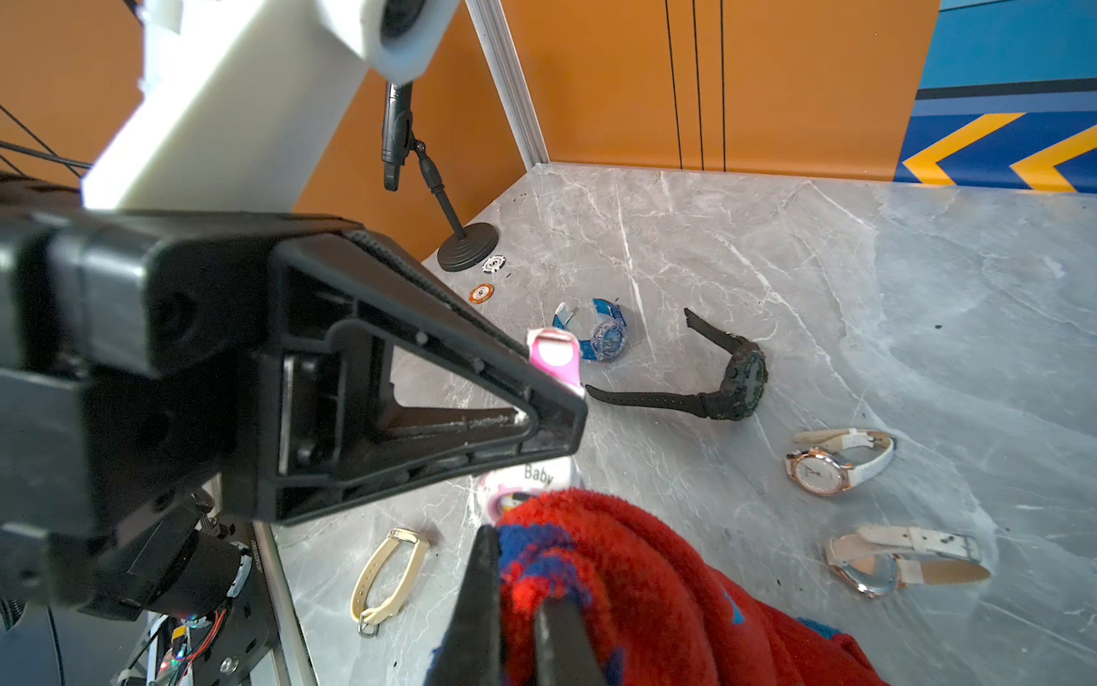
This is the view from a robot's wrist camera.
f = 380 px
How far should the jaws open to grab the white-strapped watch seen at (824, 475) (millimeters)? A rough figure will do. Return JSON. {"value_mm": 42}
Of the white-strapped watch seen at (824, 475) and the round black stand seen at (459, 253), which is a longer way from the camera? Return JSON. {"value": "round black stand"}
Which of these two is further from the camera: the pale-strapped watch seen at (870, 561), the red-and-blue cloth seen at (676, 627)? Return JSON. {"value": "pale-strapped watch"}
